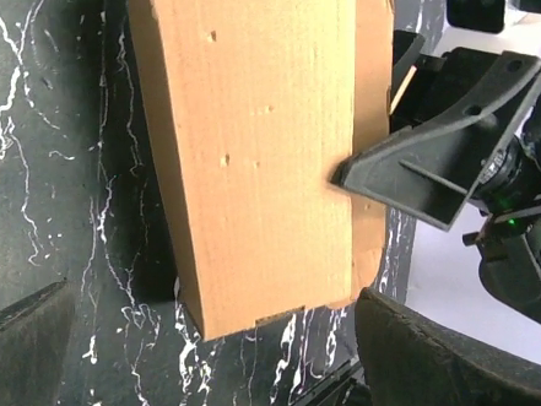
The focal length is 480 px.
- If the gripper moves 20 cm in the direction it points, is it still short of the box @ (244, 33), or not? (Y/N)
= N.
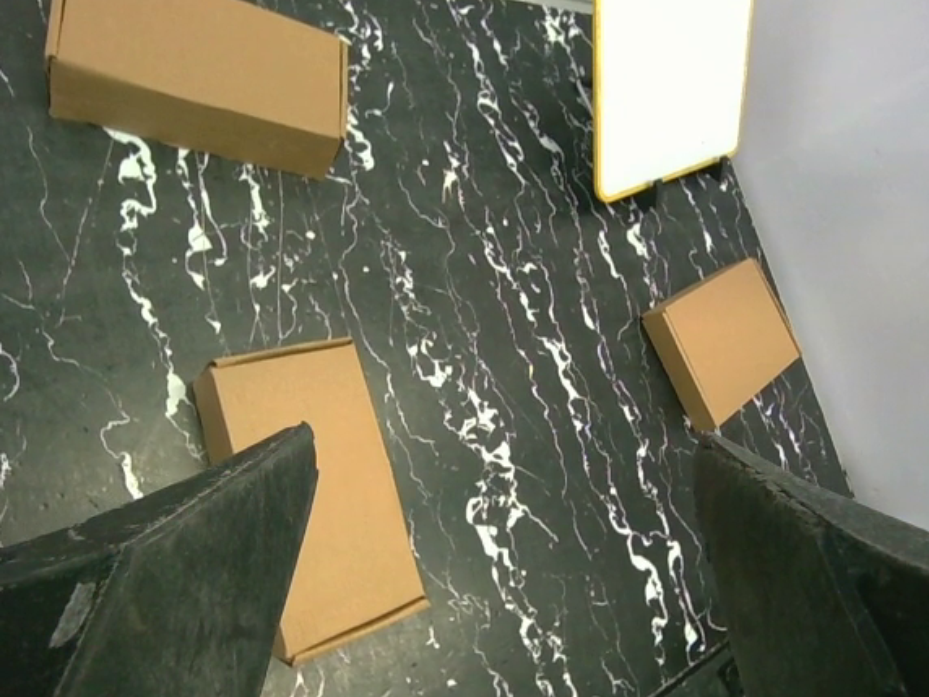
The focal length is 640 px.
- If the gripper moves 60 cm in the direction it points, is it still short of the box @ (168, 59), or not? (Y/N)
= N.
